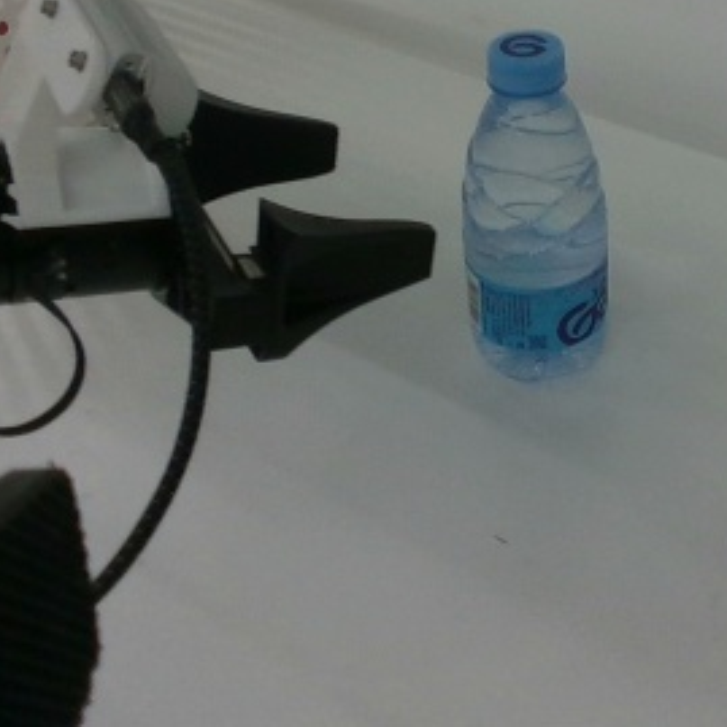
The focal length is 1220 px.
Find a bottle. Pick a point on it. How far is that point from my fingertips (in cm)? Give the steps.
Where the fingertips would meet: pixel (553, 576), depth ≈ 11.9 cm
Bottle: pixel (539, 214), depth ≈ 52.5 cm
Forward = object depth − fingertip depth = 52.5 − 11.9 = 40.6 cm
Right of the fingertips ≈ 1.9 cm
Down from the fingertips ≈ -4.6 cm
Distance = √(forward² + right² + down²) = √(40.6² + 1.9² + (-4.6)²) = 40.9 cm
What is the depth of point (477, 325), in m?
0.579
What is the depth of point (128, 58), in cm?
37.8
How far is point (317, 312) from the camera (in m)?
0.432
